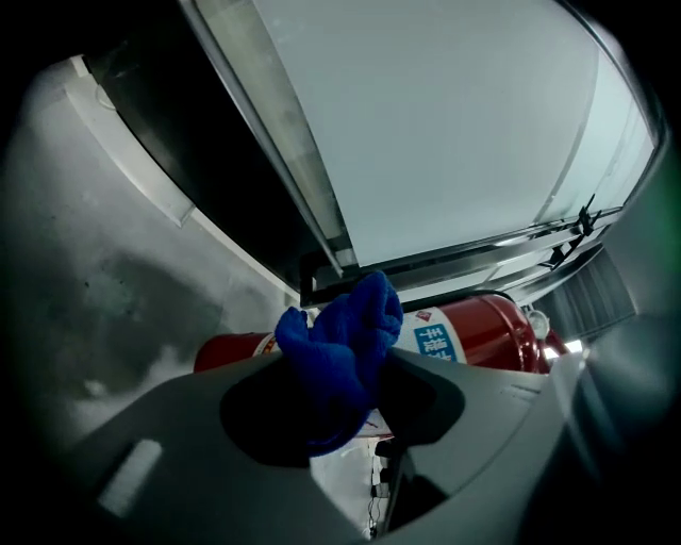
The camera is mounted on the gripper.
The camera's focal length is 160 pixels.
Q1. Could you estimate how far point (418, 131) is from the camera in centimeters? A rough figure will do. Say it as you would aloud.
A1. sixteen centimetres

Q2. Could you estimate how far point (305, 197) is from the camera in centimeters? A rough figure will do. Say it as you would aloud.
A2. twenty-five centimetres

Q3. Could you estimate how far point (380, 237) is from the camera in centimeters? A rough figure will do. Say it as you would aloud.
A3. thirty-five centimetres

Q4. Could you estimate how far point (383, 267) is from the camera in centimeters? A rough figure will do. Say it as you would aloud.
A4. forty-three centimetres

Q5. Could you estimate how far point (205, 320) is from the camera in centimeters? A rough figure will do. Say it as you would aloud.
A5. twenty centimetres

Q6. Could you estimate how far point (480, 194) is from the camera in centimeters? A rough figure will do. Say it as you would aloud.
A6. twenty-five centimetres

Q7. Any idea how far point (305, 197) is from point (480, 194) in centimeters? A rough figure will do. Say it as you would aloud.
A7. thirty-five centimetres

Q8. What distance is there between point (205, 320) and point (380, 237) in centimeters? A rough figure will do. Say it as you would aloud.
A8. thirty-seven centimetres

